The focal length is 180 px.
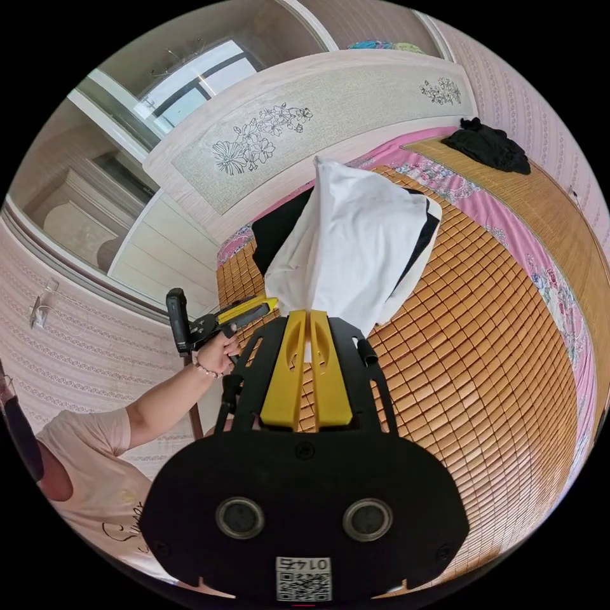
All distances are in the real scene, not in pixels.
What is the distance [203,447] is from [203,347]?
0.939 feet

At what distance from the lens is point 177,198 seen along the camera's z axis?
0.434m

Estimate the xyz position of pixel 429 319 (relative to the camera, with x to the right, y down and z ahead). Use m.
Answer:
(0.206, 0.013, 0.249)

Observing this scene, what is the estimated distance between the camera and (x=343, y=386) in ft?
0.228

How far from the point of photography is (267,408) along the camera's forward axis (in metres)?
0.061

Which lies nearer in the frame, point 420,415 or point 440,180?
point 420,415

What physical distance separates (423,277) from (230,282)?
0.487 meters

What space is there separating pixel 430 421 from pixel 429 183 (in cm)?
55.2

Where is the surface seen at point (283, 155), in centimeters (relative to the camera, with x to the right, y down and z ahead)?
(-6.2, -49.8, 44.0)

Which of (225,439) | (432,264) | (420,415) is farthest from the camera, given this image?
(432,264)

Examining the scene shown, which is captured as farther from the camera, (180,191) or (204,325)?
(180,191)

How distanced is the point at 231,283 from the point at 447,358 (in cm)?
53.9

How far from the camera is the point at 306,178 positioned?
0.519 meters

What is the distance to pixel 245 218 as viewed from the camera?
582mm

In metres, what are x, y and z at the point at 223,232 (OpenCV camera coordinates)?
(-0.297, -0.296, 0.593)

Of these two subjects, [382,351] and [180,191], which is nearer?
[382,351]

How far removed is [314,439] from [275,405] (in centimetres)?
2.1

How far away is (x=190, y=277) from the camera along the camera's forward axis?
35.31 inches

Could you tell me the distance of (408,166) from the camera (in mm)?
384

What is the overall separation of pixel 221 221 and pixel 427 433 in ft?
2.591

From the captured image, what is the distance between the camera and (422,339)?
0.244 meters

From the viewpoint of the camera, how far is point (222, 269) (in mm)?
556

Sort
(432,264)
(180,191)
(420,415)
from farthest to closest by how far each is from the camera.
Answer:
(180,191)
(432,264)
(420,415)
